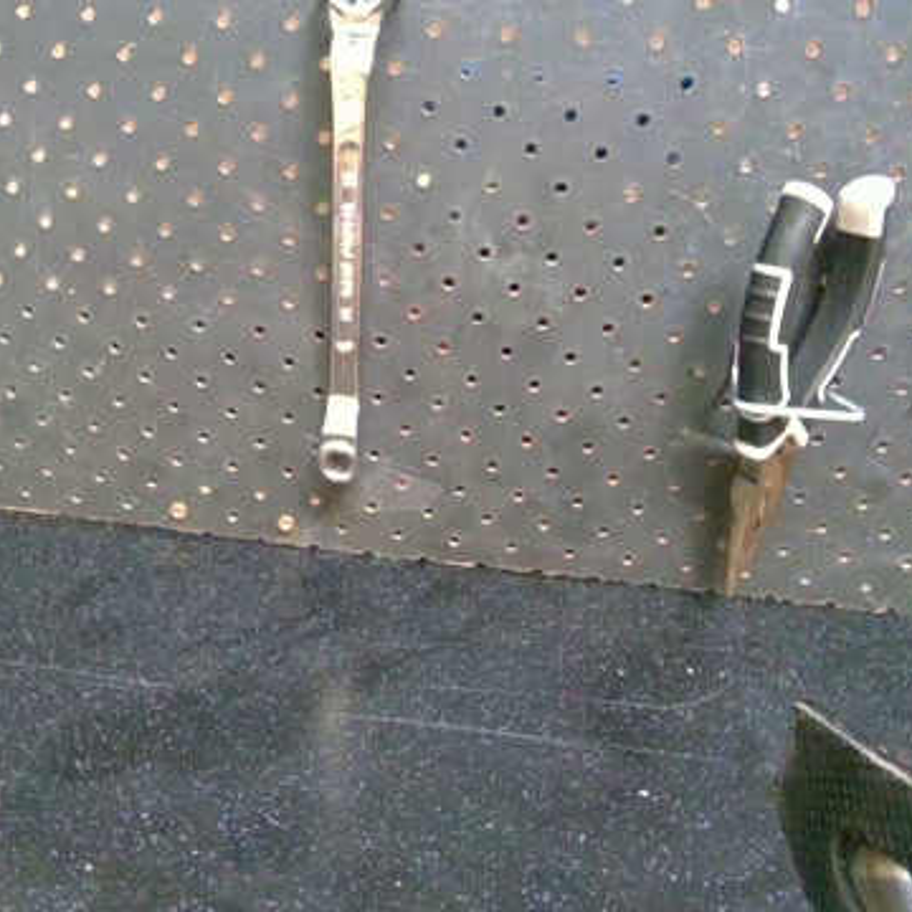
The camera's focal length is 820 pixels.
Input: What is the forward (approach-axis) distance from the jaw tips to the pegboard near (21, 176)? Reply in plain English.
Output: Along the gripper's pointing direction, the pegboard near (21, 176) lies ahead of the fingertips by 271 millimeters.
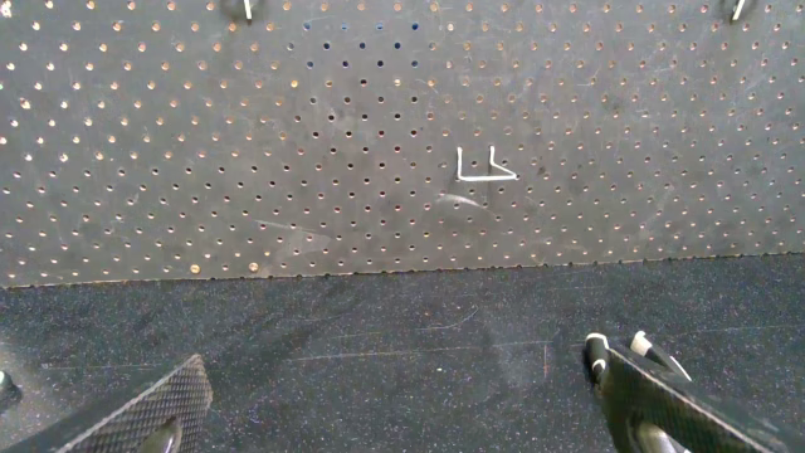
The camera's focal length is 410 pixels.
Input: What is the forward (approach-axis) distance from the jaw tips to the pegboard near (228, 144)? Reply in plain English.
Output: Along the gripper's pointing direction, the pegboard near (228, 144) lies ahead of the fingertips by 235 millimeters.
